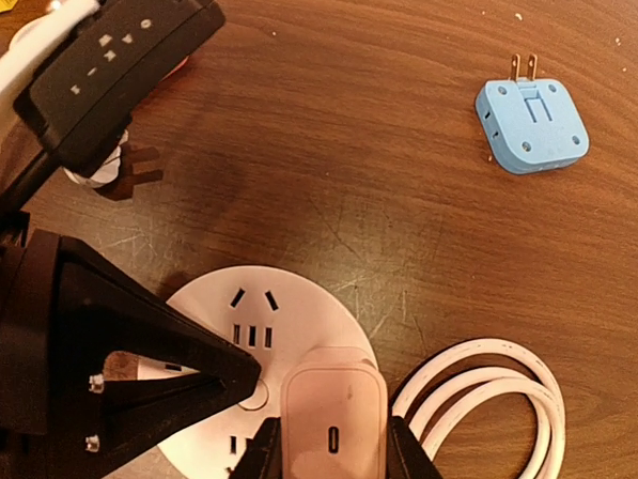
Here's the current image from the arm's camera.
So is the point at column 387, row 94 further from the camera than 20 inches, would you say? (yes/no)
no
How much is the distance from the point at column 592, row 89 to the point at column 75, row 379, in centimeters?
32.2 centimeters
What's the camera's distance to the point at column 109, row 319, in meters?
0.071 meters
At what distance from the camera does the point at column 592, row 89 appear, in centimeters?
19.7 centimeters
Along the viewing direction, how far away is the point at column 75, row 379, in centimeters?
6.6 centimeters
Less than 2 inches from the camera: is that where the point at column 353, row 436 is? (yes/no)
no
